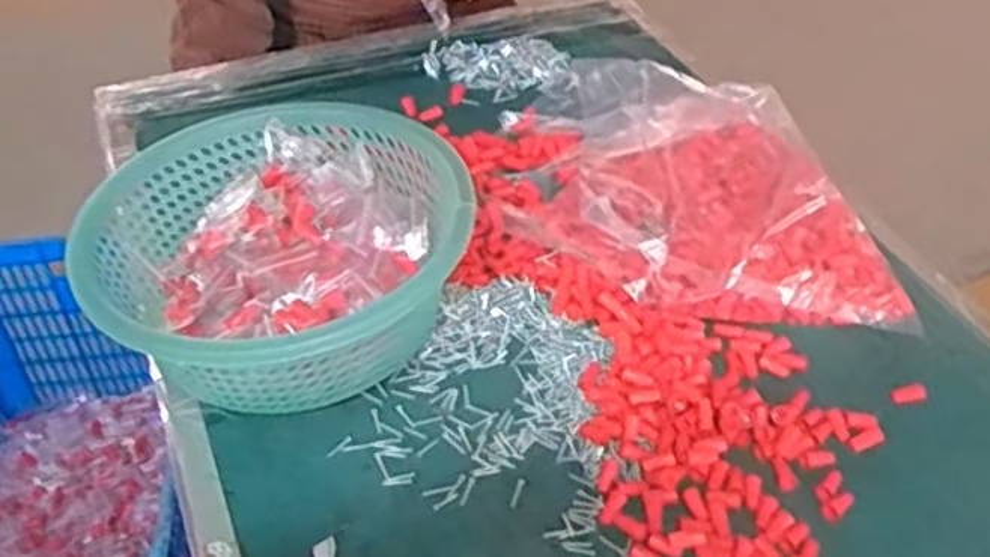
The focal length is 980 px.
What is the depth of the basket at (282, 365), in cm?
71.7
